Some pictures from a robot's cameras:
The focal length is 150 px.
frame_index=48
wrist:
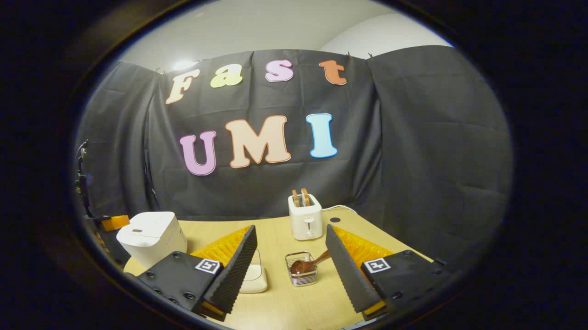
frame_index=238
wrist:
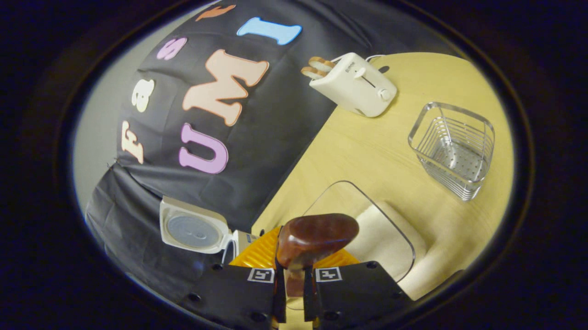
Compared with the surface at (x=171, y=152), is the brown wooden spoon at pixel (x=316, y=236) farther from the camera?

No

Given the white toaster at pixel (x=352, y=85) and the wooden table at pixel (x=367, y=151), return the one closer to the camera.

white toaster

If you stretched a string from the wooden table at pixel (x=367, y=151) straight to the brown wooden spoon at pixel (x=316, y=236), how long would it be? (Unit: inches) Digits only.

12.6

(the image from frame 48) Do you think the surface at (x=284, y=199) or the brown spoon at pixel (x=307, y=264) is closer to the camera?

brown spoon at pixel (x=307, y=264)

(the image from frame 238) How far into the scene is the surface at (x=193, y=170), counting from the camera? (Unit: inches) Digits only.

25.7

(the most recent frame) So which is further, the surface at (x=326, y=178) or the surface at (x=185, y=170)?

surface at (x=185, y=170)

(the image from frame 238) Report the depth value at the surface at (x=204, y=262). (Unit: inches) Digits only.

26.6

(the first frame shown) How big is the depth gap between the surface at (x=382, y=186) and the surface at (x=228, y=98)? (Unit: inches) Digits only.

5.0

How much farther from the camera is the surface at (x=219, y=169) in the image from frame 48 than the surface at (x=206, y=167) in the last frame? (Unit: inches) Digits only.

5.5

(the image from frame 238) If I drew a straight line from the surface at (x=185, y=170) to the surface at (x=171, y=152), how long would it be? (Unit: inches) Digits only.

5.6

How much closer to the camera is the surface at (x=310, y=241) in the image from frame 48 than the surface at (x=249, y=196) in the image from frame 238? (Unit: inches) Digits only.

9.9

